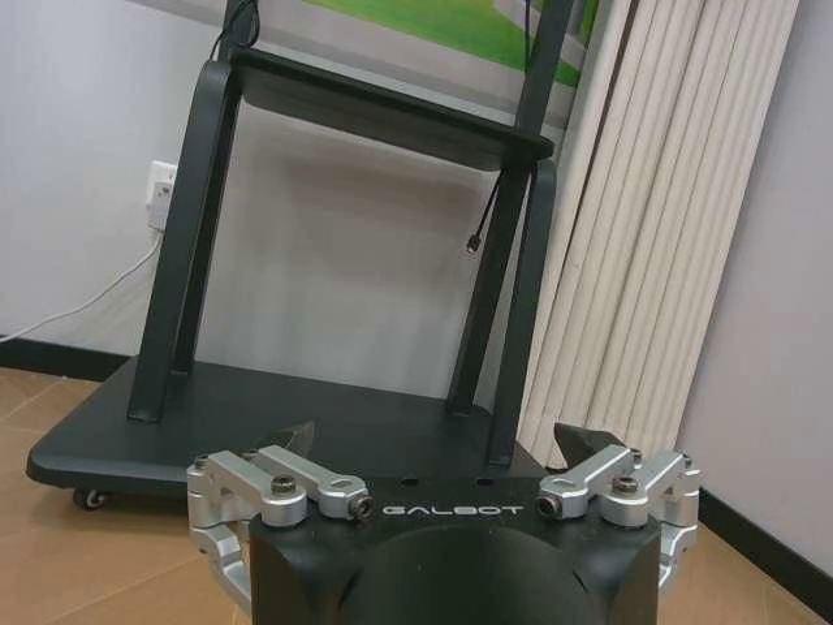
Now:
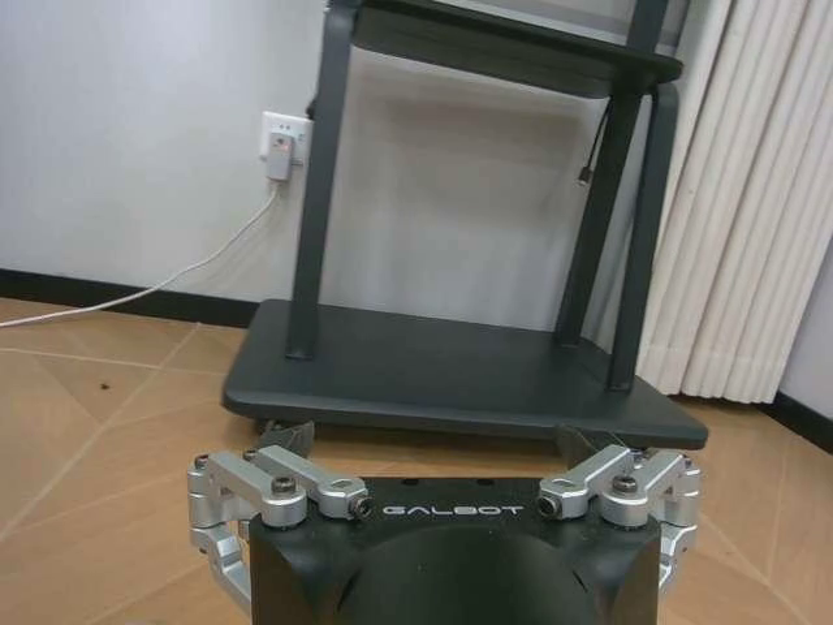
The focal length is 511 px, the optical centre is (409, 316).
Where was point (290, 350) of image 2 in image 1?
[133, 411]
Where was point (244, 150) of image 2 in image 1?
[128, 197]
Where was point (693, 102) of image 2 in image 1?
[576, 182]
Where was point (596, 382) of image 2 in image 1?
[477, 454]
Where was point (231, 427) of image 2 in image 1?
[44, 498]
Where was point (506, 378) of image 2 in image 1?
[379, 447]
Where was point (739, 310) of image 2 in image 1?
[629, 383]
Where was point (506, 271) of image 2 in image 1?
[403, 335]
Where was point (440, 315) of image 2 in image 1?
[332, 379]
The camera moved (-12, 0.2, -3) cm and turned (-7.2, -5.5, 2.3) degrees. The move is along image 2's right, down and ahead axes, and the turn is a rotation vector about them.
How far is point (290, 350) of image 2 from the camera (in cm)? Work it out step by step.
Match in image 1: (133, 411)
Lens distortion: small
Corrected for the turn = (133, 411) rotated by (7.2, 5.5, -2.3) degrees = (200, 352)
Disparity in x = 200 − 290 = -90 px
Pixels from centre = 200 − 409 = -209 px
Depth = (focal length × move right − pixels from centre × move ahead) / disparity = (511 × (-12) − (-209) × (-3)) / (-90) = (-6132 − 627) / (-90) = -6759 / (-90) = 75.1 cm
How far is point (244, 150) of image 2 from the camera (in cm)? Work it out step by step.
Match in image 1: (128, 197)
Lens distortion: small
Corrected for the turn = (128, 197) rotated by (7.2, 5.5, -2.3) degrees = (175, 145)
Disparity in x = 175 − 244 = -69 px
Pixels from centre = 175 − 409 = -234 px
Depth = (focal length × move right − pixels from centre × move ahead) / disparity = (511 × (-12) − (-234) × (-3)) / (-69) = (-6132 − 702) / (-69) = -6834 / (-69) = 99.0 cm
